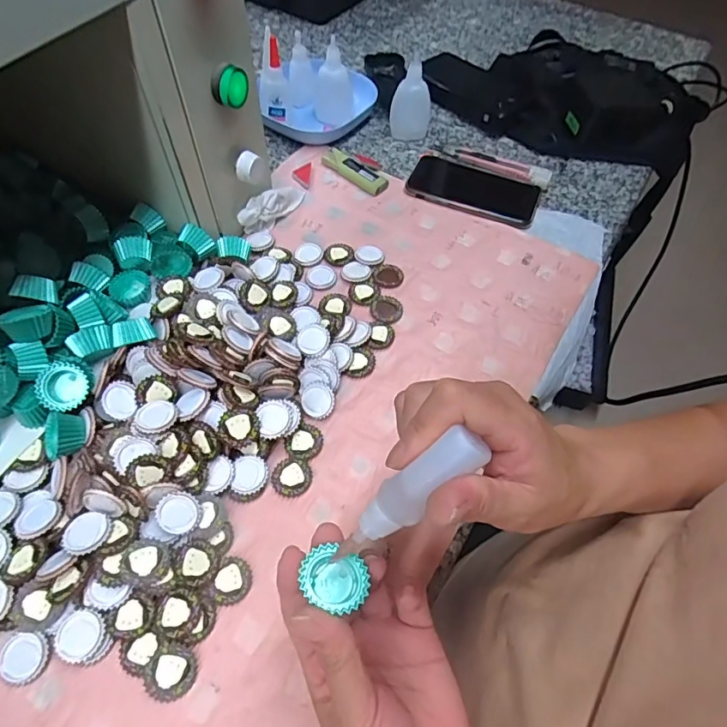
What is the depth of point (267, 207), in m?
0.478
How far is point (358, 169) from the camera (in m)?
0.523
